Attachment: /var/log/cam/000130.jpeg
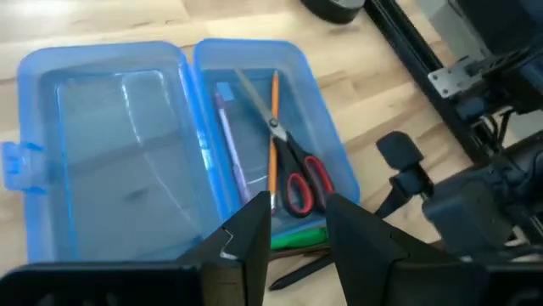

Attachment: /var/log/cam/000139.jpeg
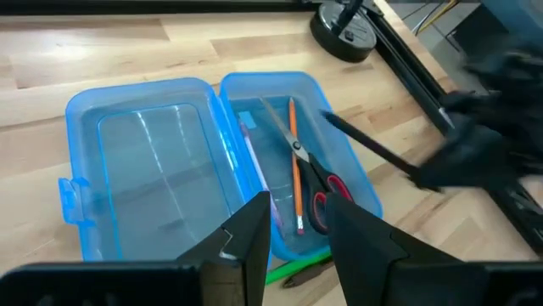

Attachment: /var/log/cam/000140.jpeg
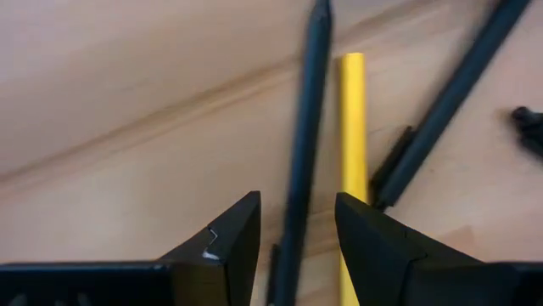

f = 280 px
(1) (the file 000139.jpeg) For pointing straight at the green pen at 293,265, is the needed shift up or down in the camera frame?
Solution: down
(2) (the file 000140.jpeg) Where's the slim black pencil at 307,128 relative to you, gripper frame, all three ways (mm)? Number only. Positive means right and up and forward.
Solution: +5, +25, +24
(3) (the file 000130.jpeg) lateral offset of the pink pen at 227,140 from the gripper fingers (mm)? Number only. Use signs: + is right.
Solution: -62
